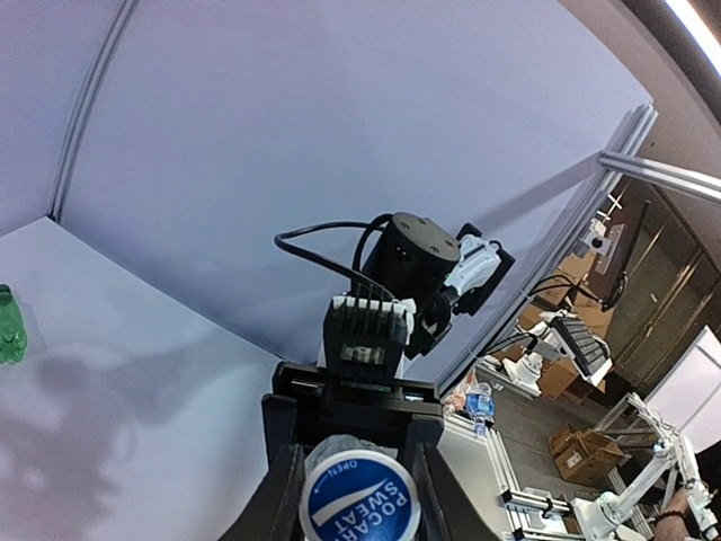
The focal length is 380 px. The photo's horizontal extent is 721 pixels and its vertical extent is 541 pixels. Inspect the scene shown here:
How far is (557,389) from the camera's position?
361.9cm

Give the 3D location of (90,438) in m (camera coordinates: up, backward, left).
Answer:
(-0.231, -0.390, 0.357)

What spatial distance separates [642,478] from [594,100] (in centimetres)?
90.1

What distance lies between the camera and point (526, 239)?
0.754 m

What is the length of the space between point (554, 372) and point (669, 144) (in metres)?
2.480

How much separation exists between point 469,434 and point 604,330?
12.169ft

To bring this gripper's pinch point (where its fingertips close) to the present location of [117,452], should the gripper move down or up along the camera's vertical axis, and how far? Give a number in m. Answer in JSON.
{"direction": "down", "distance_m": 0.198}

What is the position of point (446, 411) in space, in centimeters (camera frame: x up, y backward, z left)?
(-38.4, -94.0, -23.3)

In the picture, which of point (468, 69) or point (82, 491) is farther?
point (468, 69)

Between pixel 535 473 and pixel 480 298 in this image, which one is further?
pixel 535 473

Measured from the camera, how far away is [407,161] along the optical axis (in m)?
0.699

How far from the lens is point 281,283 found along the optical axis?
784mm

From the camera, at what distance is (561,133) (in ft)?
2.200

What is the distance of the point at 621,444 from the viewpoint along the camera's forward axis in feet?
8.795

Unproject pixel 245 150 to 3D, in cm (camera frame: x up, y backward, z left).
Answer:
(21.9, -68.8, 21.5)

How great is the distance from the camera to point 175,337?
25.73 inches

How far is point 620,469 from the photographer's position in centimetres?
242.2

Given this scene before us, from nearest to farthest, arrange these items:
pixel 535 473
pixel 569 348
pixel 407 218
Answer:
pixel 407 218 → pixel 569 348 → pixel 535 473

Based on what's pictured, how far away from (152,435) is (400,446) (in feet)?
1.451

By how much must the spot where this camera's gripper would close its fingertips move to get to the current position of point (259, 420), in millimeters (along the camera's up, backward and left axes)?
(-214, -517, 169)

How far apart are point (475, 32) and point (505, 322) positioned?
608 mm

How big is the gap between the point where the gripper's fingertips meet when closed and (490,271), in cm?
46.4

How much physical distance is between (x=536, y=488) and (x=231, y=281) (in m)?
2.577

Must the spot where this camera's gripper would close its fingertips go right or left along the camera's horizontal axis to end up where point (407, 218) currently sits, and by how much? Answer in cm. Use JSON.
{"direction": "right", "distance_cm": 3.4}

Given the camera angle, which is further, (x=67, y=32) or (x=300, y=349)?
(x=300, y=349)

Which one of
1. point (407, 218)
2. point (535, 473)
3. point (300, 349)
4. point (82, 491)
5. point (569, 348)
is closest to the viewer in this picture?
point (407, 218)

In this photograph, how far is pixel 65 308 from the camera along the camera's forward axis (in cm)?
53.3
